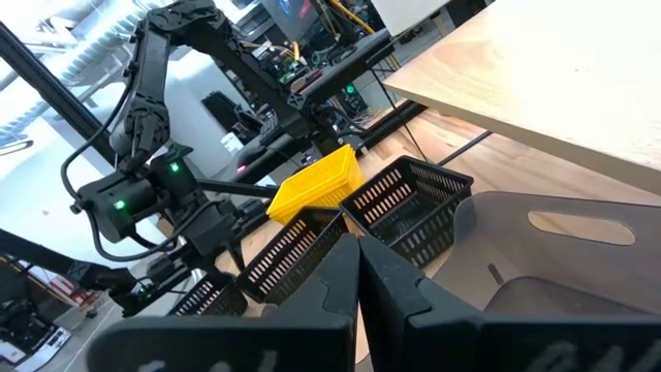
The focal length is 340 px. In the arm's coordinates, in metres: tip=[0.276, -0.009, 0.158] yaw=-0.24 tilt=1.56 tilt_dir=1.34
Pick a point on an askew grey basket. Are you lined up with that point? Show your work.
Askew grey basket: pixel (559, 257)
Spot straight below the gripper: (399, 297)
Gap right in the image ≈ 0.082 m
Gap up in the image ≈ 0.098 m
Image right, in the arm's axes = (cos(yaw), sin(yaw)) = (cos(-0.24), sin(-0.24)) = (0.971, -0.238)
Image up, in the arm's axes = (-sin(yaw), cos(yaw)) = (0.238, 0.971)
Move = gap right × image right + gap up × image up = 0.082 × (0.971, -0.238) + 0.098 × (0.238, 0.971) = (0.103, 0.076) m
Target = tip + move = (0.276, -0.009) + (0.103, 0.076) = (0.379, 0.067) m
Distance to move = √(0.103² + 0.076²) = 0.128 m
Lined up (within 0.02 m)? 0.128 ≥ 0.02, so no
